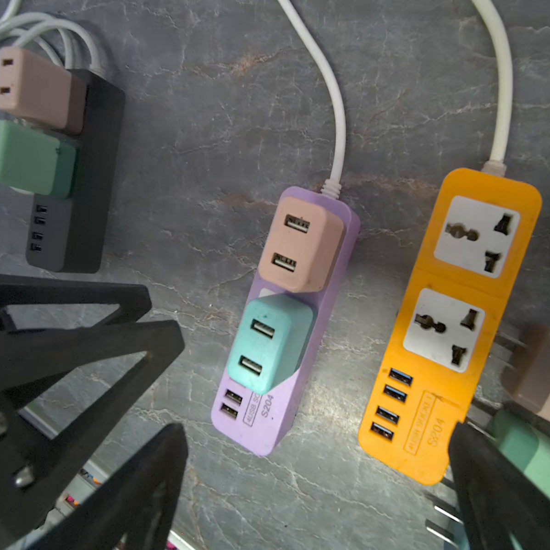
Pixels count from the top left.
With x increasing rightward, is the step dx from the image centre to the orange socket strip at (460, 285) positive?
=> Yes.
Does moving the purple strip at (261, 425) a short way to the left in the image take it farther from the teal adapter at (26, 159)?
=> No.
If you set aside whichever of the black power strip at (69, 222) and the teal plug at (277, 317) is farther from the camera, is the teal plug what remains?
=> Yes.
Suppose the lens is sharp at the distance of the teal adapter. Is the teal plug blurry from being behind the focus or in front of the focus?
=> In front of the focus.
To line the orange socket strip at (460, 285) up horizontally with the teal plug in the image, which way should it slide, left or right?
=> Left.
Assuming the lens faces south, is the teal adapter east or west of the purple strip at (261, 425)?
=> East.
